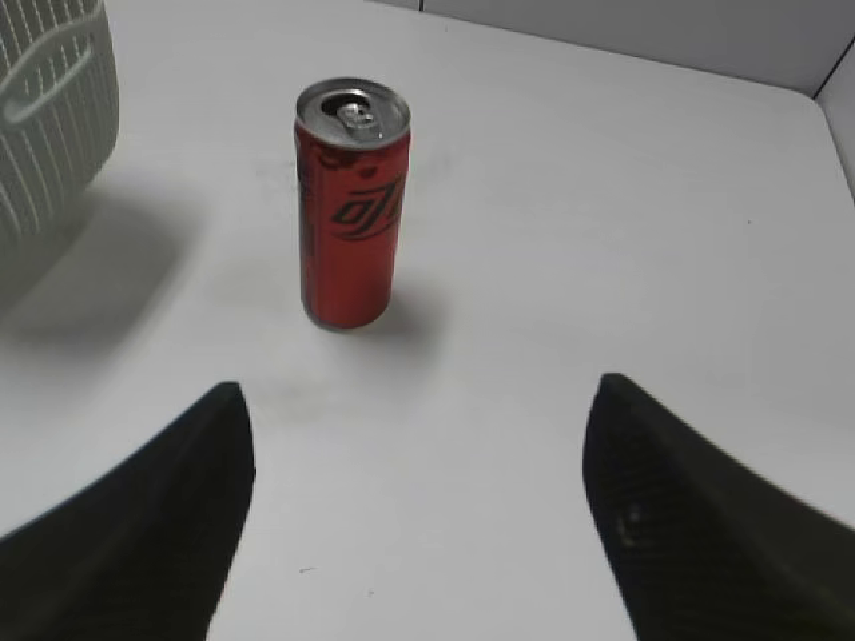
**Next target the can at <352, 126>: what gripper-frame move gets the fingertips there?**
28mm to the left, then 21mm up, then 199mm forward.

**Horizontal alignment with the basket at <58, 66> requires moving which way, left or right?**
Left.

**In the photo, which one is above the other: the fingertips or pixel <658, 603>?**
The fingertips.

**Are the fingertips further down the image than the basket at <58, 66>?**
Yes.

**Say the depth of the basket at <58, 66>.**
About 310mm.

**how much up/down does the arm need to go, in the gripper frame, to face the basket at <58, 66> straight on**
43mm up.

